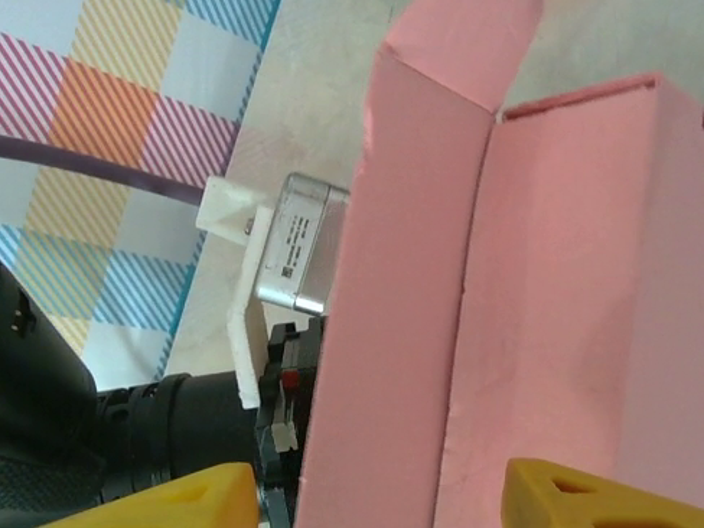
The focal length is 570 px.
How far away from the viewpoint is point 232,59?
624 mm

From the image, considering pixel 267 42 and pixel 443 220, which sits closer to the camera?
pixel 443 220

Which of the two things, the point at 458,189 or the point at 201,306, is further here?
the point at 201,306

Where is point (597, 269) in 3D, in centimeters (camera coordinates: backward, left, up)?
(-11.2, -4.9, -0.1)

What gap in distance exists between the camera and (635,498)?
0.072 meters

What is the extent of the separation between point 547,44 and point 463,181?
0.178 metres

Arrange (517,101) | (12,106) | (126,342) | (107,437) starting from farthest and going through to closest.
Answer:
(126,342) > (12,106) > (517,101) > (107,437)

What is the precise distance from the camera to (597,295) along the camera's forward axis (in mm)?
111

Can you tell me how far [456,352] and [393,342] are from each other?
0.72 inches

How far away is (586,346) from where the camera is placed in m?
0.111

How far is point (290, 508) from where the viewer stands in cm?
16.6

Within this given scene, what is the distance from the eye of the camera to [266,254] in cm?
18.0

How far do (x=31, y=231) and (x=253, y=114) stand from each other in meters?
0.254

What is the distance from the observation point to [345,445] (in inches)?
4.51

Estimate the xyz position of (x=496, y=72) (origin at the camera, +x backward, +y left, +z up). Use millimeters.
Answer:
(-127, -33, 43)

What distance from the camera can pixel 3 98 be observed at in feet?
1.757

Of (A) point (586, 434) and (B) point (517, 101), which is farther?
(B) point (517, 101)

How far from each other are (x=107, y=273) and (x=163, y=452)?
0.491 metres

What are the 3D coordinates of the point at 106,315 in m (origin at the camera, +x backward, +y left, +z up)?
(-0.640, 0.276, -0.058)

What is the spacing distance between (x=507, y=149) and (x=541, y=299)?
0.036m

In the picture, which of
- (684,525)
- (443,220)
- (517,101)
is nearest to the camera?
(684,525)

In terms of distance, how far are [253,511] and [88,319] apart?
23.99 inches

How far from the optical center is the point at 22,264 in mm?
584
